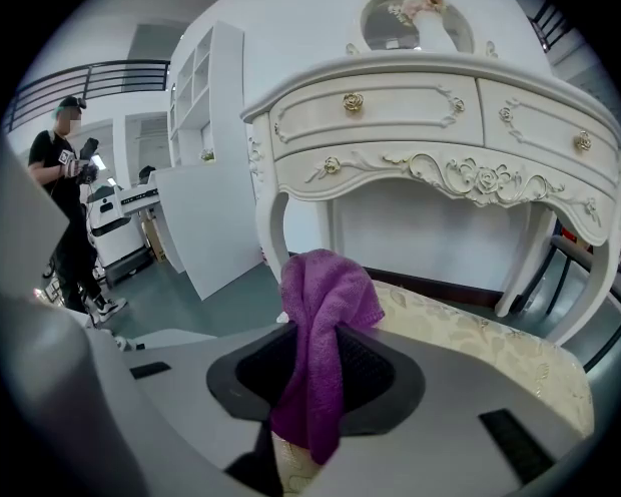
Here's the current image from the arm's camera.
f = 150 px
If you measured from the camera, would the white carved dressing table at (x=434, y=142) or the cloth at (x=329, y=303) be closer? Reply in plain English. The cloth.
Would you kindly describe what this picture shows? A gripper holds a piece of fabric in front of an ornate piece of furniture with drawers, while a person in dark clothes stands in the background on the left.
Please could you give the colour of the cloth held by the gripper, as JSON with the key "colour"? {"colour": "purple"}
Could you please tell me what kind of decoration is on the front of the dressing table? It has carved, scrolling floral decoration on its front.
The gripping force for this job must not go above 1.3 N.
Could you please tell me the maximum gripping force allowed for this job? The maximum gripping force allowed is 1.3 N.
